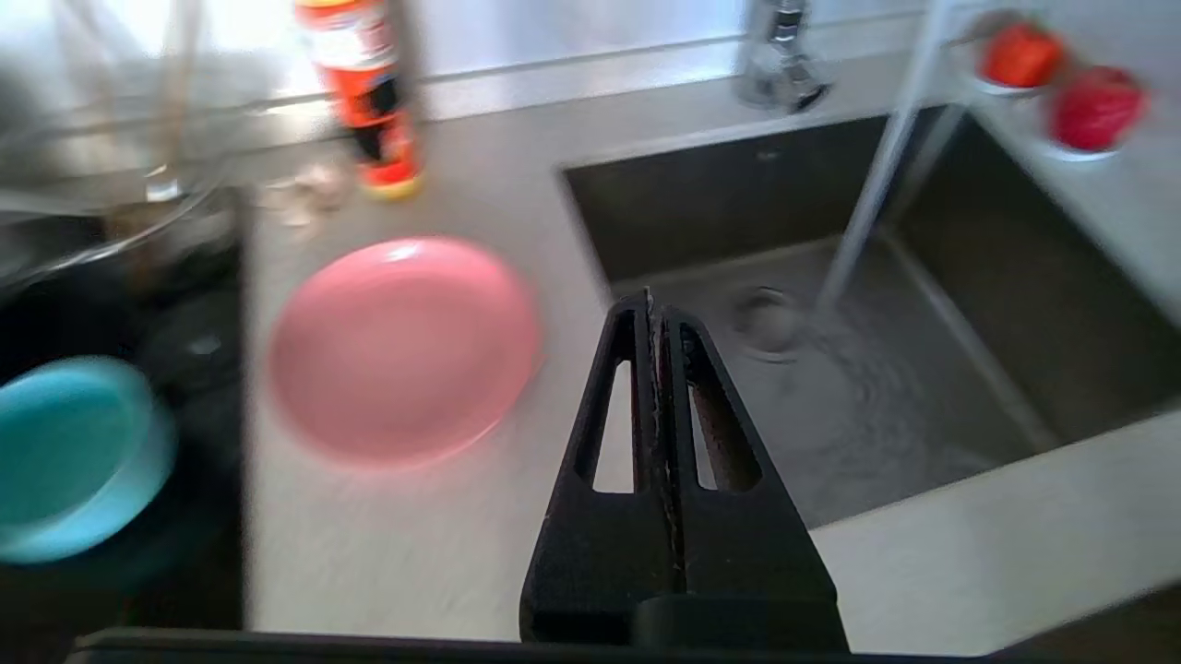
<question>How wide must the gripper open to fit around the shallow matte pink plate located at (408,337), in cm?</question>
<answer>Roughly 19.7 centimetres.</answer>
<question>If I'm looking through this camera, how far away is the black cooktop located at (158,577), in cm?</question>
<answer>Roughly 38.5 centimetres.</answer>
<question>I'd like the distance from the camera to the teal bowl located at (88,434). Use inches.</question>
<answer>Roughly 16.6 inches.</answer>
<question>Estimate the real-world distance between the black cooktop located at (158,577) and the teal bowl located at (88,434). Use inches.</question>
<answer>Roughly 4.8 inches.</answer>
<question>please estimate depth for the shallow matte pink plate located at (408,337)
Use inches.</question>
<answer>Roughly 19.3 inches.</answer>
